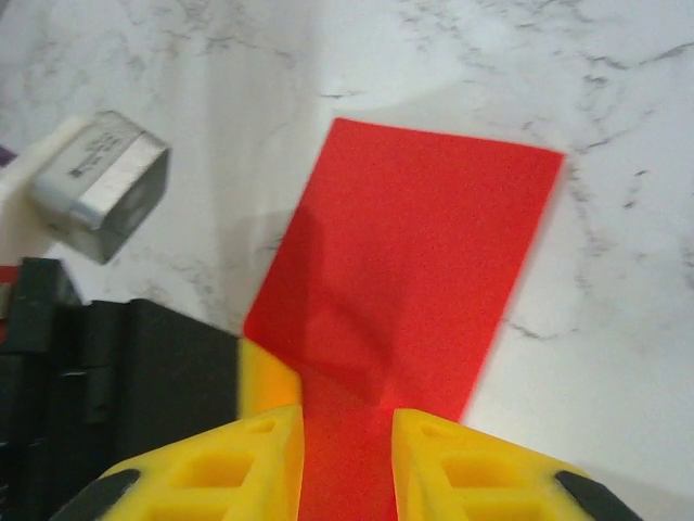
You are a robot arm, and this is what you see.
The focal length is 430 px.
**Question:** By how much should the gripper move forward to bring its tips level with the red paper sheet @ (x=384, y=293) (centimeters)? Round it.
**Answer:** 7

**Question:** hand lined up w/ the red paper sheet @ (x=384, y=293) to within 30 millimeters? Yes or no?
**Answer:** Yes

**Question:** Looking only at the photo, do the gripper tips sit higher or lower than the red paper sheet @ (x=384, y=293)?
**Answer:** Lower

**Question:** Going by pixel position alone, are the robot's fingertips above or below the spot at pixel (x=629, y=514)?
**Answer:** Above

